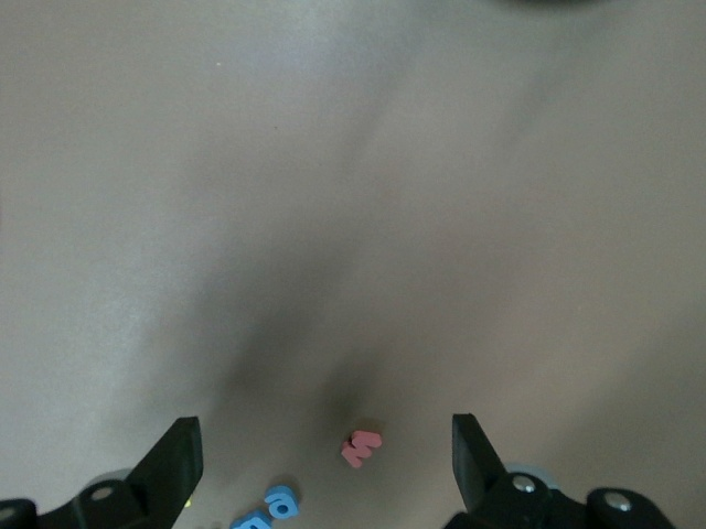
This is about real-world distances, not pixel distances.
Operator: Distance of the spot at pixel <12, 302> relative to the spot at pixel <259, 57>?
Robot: approximately 23.1cm
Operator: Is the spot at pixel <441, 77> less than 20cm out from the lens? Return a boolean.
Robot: false
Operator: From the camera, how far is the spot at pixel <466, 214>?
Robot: approximately 29.3cm
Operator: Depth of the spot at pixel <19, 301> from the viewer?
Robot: approximately 28.4cm
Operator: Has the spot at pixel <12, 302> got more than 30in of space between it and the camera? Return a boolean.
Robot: false
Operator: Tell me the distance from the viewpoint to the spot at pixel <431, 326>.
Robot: approximately 32.6cm
